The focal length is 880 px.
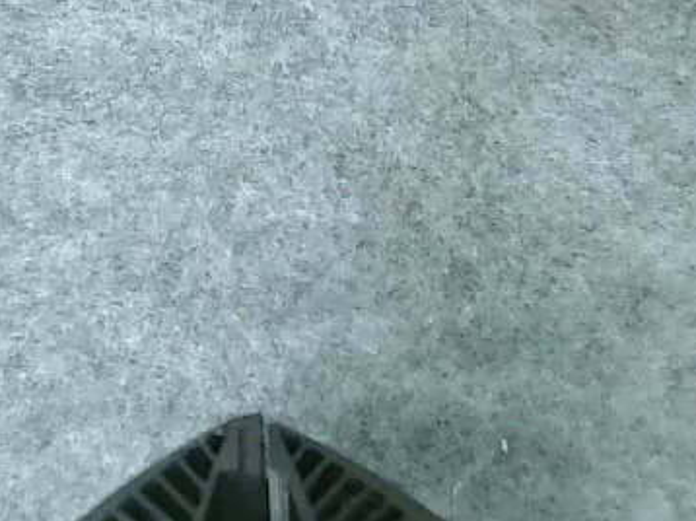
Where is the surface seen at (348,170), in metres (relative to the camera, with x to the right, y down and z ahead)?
(0.000, -0.021, 0.203)

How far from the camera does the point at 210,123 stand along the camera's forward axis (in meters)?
0.20

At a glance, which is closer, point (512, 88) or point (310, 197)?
point (310, 197)

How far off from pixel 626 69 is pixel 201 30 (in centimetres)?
10.8

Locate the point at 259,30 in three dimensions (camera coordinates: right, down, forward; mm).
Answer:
(-22, -57, 218)

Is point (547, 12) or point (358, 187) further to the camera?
point (547, 12)

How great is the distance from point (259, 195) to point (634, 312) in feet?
0.29

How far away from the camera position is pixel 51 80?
0.20 metres

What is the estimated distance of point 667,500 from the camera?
0.18 metres

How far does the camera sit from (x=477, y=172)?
0.682ft

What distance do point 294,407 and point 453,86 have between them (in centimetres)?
9.2

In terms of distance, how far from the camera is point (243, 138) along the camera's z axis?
0.20 metres

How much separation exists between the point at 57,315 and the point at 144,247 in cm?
2.3

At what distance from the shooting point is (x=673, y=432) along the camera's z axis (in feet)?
0.61

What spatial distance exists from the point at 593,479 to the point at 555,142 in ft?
0.27

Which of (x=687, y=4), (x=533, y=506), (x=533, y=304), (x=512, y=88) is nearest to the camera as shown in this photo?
(x=533, y=506)

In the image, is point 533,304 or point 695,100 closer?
point 533,304

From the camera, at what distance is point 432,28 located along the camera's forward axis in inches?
8.90

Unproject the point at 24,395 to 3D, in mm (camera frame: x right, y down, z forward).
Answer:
(-63, 26, 169)

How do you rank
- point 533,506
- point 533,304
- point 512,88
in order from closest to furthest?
point 533,506
point 533,304
point 512,88

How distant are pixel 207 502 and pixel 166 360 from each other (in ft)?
0.25

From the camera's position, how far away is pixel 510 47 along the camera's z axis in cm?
22.7

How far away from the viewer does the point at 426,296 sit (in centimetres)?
19.1
